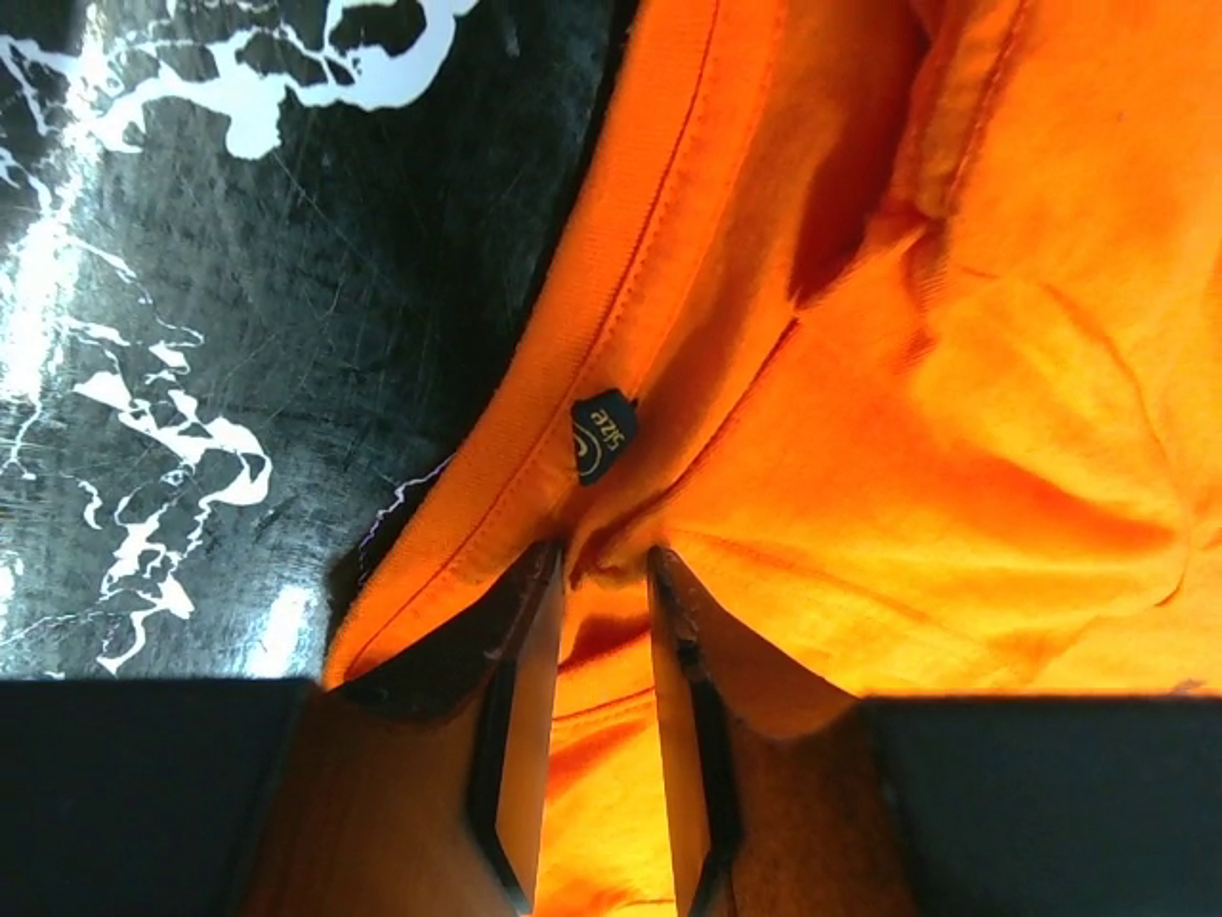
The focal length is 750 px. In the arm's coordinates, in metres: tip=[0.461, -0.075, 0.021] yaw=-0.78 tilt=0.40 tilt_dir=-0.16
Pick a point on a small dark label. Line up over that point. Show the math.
Small dark label: pixel (604, 419)
Where the gripper would land: (601, 555)
Gap right in the image ≈ -0.001 m
Gap up in the image ≈ 0.033 m
Image right, in the arm's axes = (cos(yaw), sin(yaw)) = (cos(-0.78), sin(-0.78)) = (0.711, -0.703)
Image up, in the arm's axes = (-sin(yaw), cos(yaw)) = (0.703, 0.711)
Move = gap right × image right + gap up × image up = -0.001 × (0.711, -0.703) + 0.033 × (0.703, 0.711) = (0.022, 0.024) m
Target = tip + move = (0.461, -0.075) + (0.022, 0.024) = (0.483, -0.051) m
Length of the move = √(0.022² + 0.024²) = 0.033 m
Lined up before moving (within 0.02 m)? 0.033 ≥ 0.02, so no
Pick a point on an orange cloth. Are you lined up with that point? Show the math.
Orange cloth: pixel (888, 253)
Where the gripper would land: (601, 555)
Gap right in the image ≈ 0.038 m
Gap up in the image ≈ 0.066 m
Image right, in the arm's axes = (cos(yaw), sin(yaw)) = (cos(-0.78), sin(-0.78)) = (0.711, -0.703)
Image up, in the arm's axes = (-sin(yaw), cos(yaw)) = (0.703, 0.711)
Move = gap right × image right + gap up × image up = 0.038 × (0.711, -0.703) + 0.066 × (0.703, 0.711) = (0.073, 0.020) m
Target = tip + move = (0.461, -0.075) + (0.073, 0.020) = (0.534, -0.055) m
Length of the move = √(0.073² + 0.020²) = 0.076 m
Lined up (within 0.02 m)? 0.076 ≥ 0.02, so no
